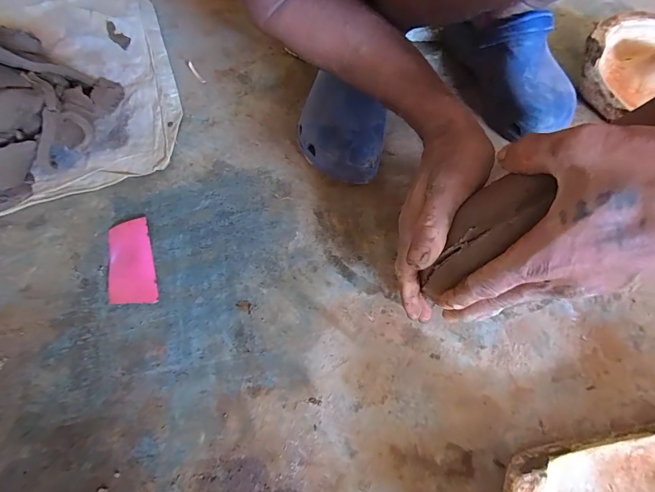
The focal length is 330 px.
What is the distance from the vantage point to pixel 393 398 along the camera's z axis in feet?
1.023

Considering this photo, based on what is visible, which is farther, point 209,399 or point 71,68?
point 71,68

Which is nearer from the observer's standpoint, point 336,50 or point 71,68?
point 336,50

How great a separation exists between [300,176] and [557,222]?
0.305 meters

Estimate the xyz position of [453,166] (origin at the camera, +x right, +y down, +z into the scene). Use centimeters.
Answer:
(9.1, -5.7, 24.0)

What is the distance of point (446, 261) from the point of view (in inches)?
9.70

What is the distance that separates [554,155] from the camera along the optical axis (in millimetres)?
174

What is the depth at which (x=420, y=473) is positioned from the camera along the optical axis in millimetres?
286

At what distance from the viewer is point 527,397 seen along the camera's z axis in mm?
312

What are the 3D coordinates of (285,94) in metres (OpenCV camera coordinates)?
(-0.062, -0.222, 0.487)

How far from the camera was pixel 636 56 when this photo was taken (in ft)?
1.556

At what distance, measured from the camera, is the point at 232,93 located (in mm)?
496

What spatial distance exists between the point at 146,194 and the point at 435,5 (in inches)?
14.37

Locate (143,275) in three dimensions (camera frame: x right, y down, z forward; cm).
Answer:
(-20.0, 3.2, 36.2)

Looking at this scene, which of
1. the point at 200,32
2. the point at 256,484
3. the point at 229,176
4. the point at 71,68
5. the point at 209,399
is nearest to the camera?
the point at 256,484

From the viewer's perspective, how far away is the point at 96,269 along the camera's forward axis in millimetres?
369

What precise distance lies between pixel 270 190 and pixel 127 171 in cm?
18.3

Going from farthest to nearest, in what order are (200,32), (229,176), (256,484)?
(200,32), (229,176), (256,484)

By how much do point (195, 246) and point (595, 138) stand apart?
363 millimetres

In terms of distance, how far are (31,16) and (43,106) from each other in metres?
0.287

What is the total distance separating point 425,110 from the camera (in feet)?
0.918

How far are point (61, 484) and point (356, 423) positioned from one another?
0.257 metres
